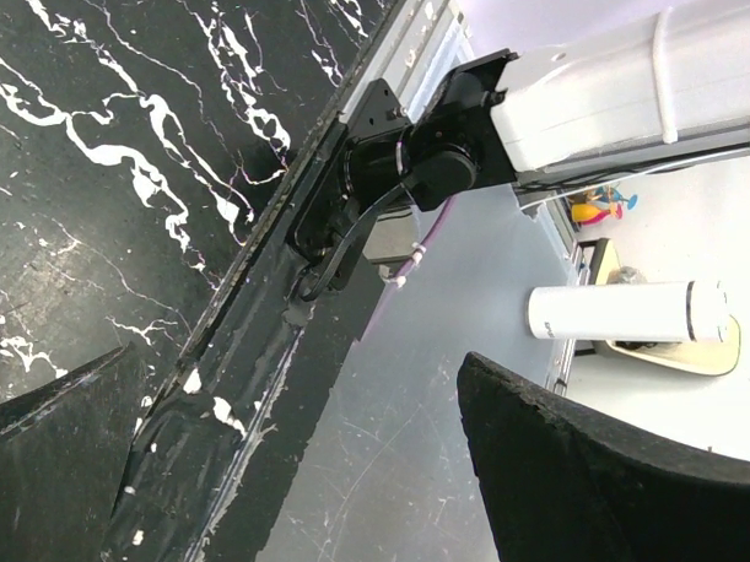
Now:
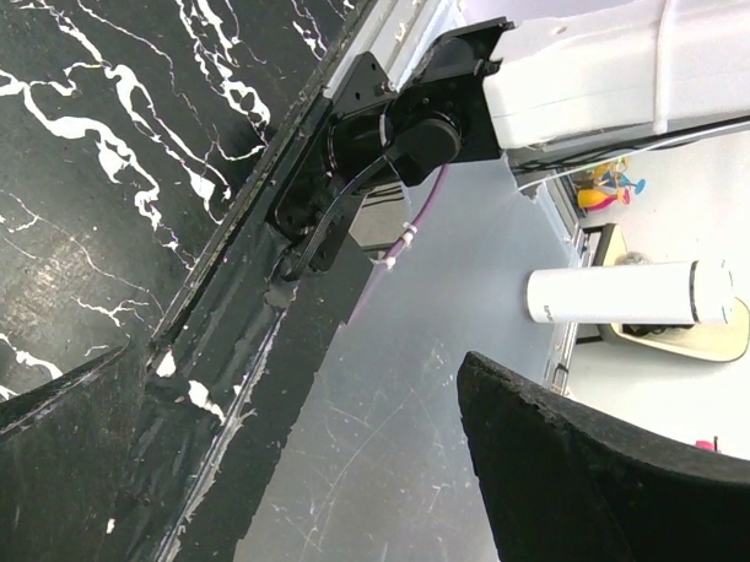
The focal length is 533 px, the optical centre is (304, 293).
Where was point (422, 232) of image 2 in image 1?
[431, 252]
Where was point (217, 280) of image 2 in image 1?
[240, 299]
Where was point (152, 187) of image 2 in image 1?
[182, 210]
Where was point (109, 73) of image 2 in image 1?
[144, 102]
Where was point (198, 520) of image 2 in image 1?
[221, 533]
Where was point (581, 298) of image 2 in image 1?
[581, 316]
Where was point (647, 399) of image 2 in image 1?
[640, 412]
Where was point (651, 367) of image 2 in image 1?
[643, 380]
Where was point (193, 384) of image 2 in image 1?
[217, 400]
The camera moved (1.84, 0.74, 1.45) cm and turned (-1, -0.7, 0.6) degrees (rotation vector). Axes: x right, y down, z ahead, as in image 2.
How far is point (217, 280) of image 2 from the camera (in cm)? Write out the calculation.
Match in image 1: (240, 299)
Lens distortion: small
Without the rotation = (240, 299) rotated by (1, 0.7, -0.6) degrees = (247, 290)
Parallax in x = 247 - 217 = 30 px
Pixels from centre = 247 - 304 = -57 px
Depth = (focal length × move right - pixels from centre × move ahead) / parallax = (533 × 1.84 - (-57) × 1.45) / 30 = (980.72 - (-82.65)) / 30 = 1063.37 / 30 = 35.4 cm
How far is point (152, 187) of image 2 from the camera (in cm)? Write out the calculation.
Match in image 1: (182, 210)
Lens distortion: small
Without the rotation = (182, 210) rotated by (1, 0.7, -0.6) degrees = (188, 202)
Parallax in x = 188 - 152 = 36 px
Pixels from centre = 188 - 304 = -116 px
Depth = (focal length × move right - pixels from centre × move ahead) / parallax = (533 × 1.84 - (-116) × 1.45) / 36 = (980.72 - (-168.2)) / 36 = 1148.92 / 36 = 31.9 cm
